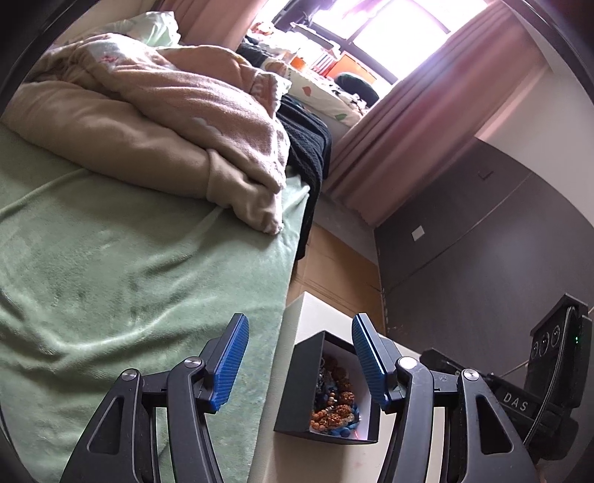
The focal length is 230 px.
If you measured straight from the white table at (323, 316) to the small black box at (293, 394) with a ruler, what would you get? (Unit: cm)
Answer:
14.7
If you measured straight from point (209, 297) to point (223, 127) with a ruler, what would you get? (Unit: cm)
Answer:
25.3
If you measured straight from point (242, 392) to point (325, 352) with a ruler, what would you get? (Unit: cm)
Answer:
11.4
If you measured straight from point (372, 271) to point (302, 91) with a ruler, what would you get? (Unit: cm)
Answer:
129.6
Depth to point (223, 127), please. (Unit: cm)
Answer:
30.1
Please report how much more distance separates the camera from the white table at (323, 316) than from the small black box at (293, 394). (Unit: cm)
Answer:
13.0
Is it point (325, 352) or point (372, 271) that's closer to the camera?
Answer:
point (325, 352)
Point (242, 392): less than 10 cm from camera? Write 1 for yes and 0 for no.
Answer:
0
